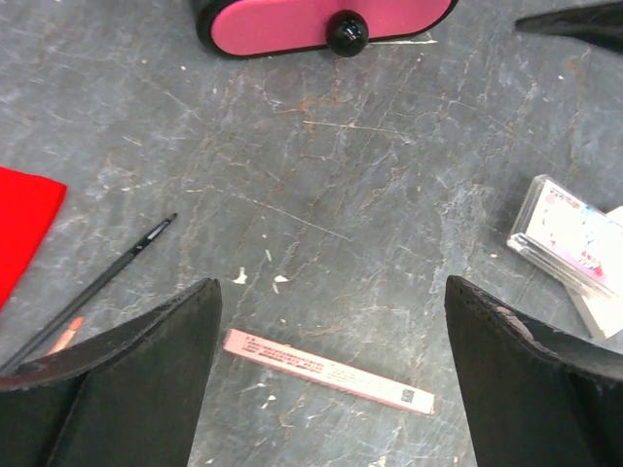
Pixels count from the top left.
[request] Between the point at 388,220 and the point at 113,435, which is nearer the lens? Return JSON.
[reply] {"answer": "point at 113,435"}
[request] Check whether the distance from the camera to the point at 323,154 exceeds 200 mm. Return JSON.
[reply] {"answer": true}
[request] Is the gap between the camera and the point at 218,126 smaller than 550 mm? Return JSON.
[reply] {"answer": true}
